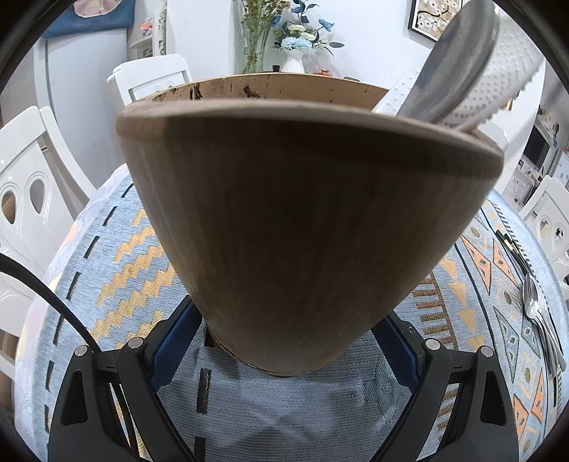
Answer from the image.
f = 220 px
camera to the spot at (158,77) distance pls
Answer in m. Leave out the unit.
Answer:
0.359
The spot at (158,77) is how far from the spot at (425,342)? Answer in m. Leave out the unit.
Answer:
0.629
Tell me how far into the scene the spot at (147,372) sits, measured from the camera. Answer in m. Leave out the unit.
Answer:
0.057
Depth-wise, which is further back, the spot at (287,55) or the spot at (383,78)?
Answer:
spot at (383,78)
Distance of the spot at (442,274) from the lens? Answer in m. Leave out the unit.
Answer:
0.156
